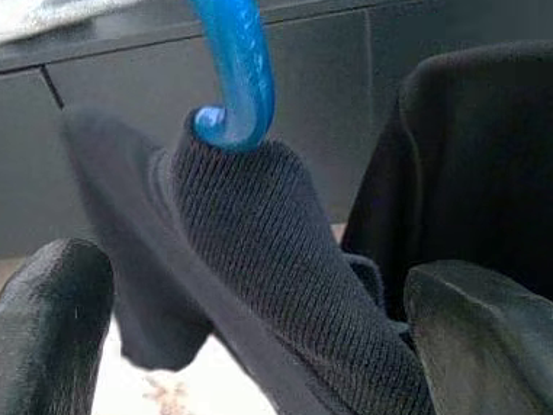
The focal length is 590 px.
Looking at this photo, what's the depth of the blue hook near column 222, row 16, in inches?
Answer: 2.5
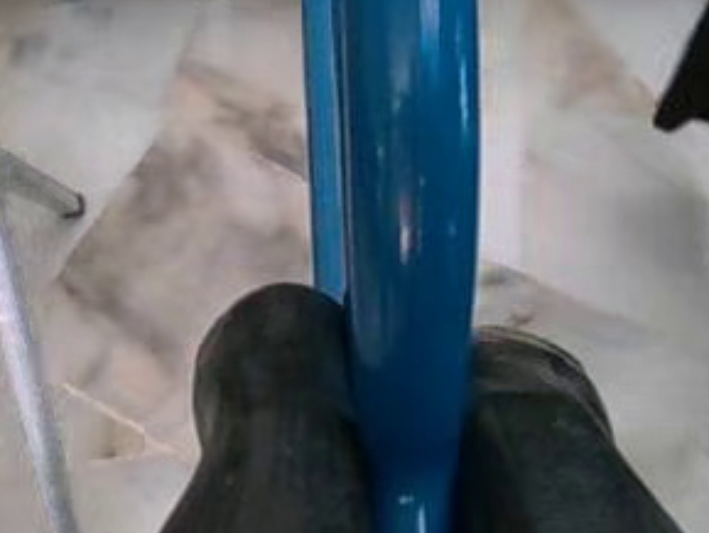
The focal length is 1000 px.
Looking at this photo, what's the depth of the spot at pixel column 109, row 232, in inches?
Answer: 39.8
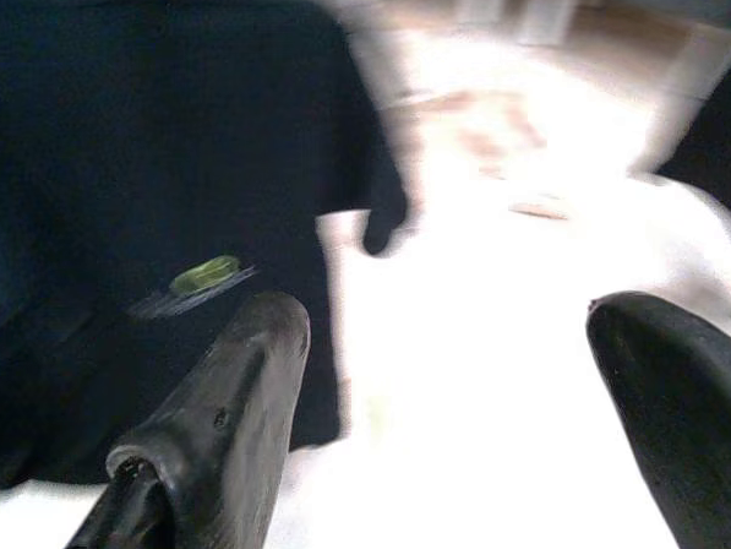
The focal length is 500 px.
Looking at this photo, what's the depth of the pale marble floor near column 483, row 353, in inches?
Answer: 32.6
